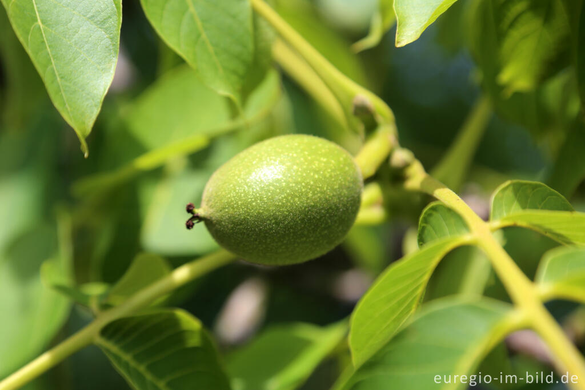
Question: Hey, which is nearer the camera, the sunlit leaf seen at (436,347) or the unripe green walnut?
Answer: The sunlit leaf

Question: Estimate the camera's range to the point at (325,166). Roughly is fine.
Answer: 8in

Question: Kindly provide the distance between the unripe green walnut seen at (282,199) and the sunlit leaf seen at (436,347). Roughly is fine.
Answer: 2in

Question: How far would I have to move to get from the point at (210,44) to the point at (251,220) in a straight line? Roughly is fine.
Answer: 2in

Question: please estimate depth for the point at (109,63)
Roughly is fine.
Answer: 7in

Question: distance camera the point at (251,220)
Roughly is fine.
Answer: 8in

